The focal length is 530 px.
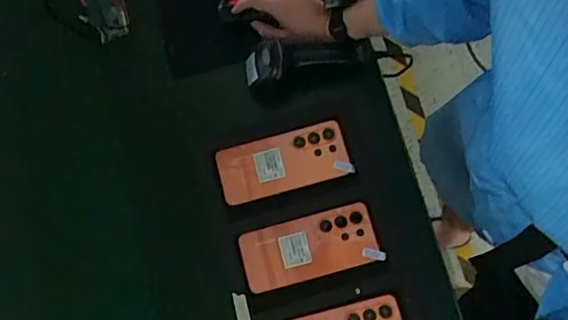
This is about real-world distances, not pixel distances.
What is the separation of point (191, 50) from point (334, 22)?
0.21m

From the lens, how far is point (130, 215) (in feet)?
2.16

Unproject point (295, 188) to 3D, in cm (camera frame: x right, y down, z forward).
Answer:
(1.4, 3.7, 68.3)

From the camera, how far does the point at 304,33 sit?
28.51 inches

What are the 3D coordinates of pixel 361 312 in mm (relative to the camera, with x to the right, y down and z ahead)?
(95, 185, 643)

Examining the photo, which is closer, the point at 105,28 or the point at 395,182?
the point at 395,182

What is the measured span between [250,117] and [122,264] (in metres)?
0.26

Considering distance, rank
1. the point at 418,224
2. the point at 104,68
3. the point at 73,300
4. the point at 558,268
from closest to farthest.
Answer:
the point at 558,268 < the point at 73,300 < the point at 418,224 < the point at 104,68

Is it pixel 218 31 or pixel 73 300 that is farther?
pixel 218 31

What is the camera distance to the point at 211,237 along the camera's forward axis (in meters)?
0.66

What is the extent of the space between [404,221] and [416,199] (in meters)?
0.03

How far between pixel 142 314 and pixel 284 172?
24.4 cm

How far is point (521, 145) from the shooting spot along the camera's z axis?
1.364ft

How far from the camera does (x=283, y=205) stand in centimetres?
67.7

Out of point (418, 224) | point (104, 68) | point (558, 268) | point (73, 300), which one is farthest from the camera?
point (104, 68)

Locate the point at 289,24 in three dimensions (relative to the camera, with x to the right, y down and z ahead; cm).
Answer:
(0.7, -18.6, 72.7)

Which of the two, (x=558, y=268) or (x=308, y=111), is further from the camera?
(x=308, y=111)

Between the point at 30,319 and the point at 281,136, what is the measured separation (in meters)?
0.36

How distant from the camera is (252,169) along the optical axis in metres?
0.69

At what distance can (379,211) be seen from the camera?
0.67 meters

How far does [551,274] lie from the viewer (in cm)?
54.9

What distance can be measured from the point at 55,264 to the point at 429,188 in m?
0.96

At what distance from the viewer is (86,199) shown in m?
0.65
